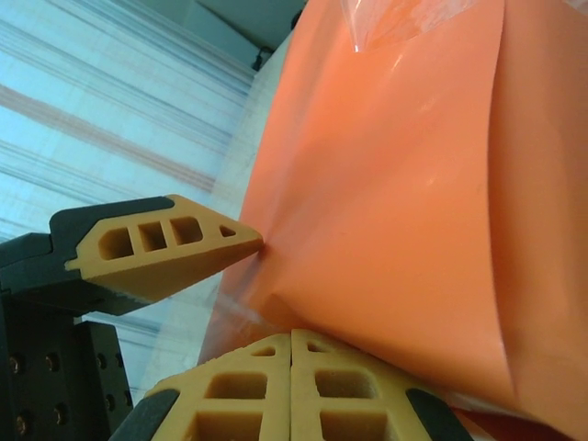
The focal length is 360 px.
- Depth estimate for the spot at (x=218, y=199), please. A rough figure will do.
- 61 cm
- What distance is the spot at (x=256, y=375) from the camera at? A rough figure will do.
- 7 cm
- Which is nearer to the camera, would you say: the spot at (x=324, y=130) or the spot at (x=376, y=162)?
- The spot at (x=376, y=162)
- The spot at (x=157, y=125) is further than the spot at (x=295, y=365) by how much? A rough figure will do.
- 63 cm
- i need the depth for the spot at (x=525, y=146)
A rough figure will do.
- 6 cm
